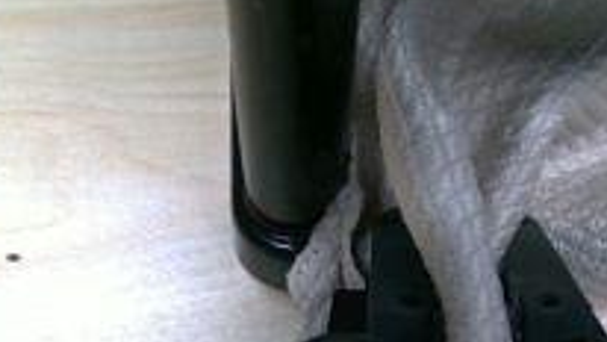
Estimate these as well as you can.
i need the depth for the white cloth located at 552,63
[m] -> 0.099 m
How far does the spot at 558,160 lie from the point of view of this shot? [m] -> 0.102 m
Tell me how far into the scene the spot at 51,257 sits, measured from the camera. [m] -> 0.124 m
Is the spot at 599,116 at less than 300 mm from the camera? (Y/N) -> Y
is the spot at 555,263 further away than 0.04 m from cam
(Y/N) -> Y
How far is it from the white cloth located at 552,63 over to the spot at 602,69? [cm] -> 0.9 cm
